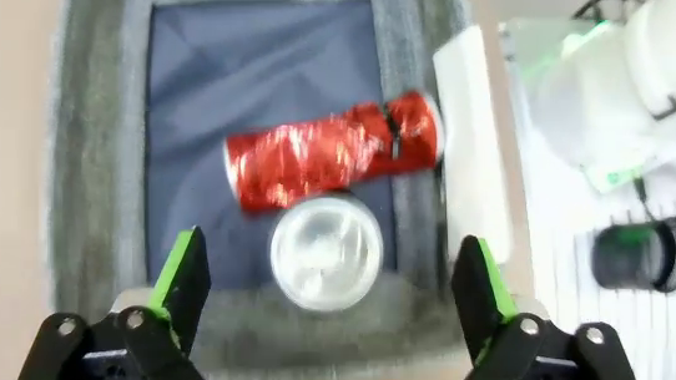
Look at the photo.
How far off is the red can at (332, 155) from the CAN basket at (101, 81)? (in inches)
6.0 inches
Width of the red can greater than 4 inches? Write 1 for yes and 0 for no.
0
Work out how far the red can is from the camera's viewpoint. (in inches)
10.0 inches
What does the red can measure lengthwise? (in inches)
4.9 inches
